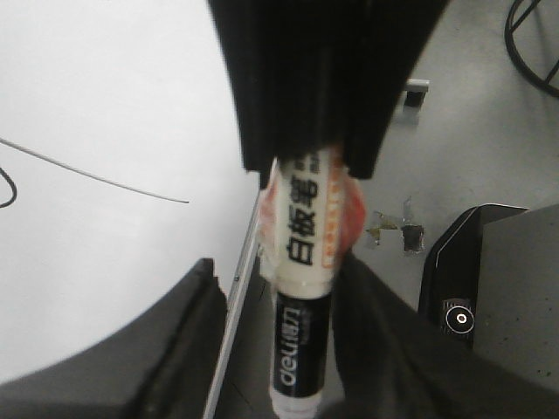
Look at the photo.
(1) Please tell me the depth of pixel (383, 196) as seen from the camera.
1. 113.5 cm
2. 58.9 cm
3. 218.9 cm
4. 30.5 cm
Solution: 1
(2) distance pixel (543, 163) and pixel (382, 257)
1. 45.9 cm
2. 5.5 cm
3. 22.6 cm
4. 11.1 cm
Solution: 1
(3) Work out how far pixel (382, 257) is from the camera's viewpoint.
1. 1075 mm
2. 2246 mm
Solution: 1
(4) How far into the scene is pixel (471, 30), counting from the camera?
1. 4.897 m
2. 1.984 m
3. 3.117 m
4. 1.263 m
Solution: 4
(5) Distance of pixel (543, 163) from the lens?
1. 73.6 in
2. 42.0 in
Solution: 2
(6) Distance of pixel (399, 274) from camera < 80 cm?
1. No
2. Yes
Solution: 1
